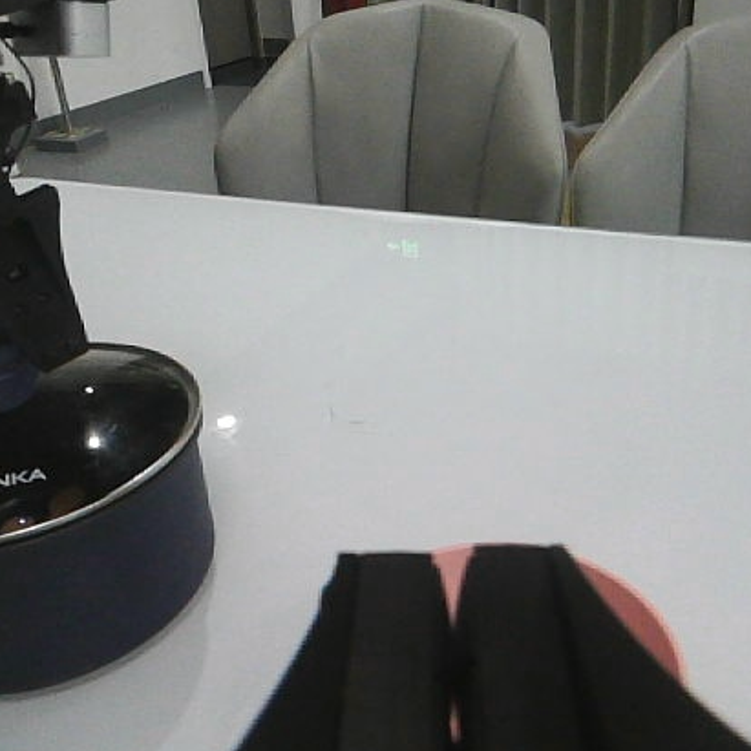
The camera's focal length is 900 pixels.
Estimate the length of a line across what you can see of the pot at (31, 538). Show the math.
True size ≈ 12.4 cm
Edge pixels: (17, 410), (43, 686)
Size in pixels = √((43 − 17)² + (686 − 410)²) = 277 px
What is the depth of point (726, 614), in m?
0.429
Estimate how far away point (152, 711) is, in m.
0.391
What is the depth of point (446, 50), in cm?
120.1
